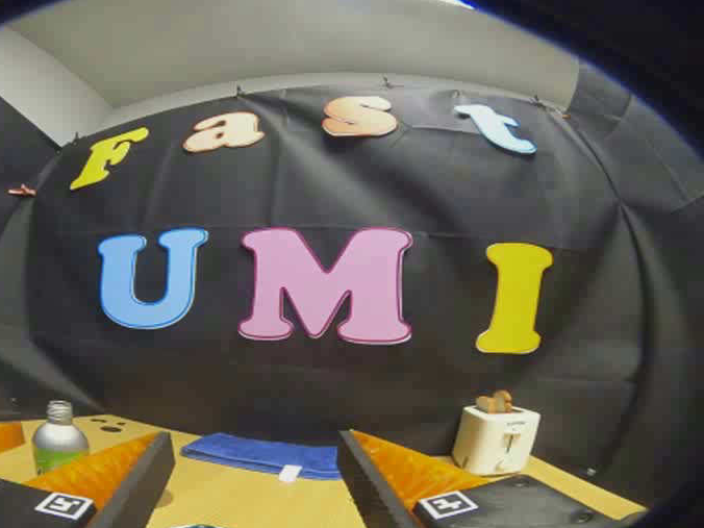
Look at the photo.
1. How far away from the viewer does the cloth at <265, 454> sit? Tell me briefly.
Its depth is about 53.3 cm.
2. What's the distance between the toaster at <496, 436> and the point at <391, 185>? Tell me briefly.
61.6 cm
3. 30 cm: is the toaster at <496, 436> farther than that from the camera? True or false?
True.
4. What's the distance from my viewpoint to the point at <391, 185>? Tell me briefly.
It's 70.3 cm away.
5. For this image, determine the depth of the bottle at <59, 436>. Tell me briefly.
14.9 cm from the camera.
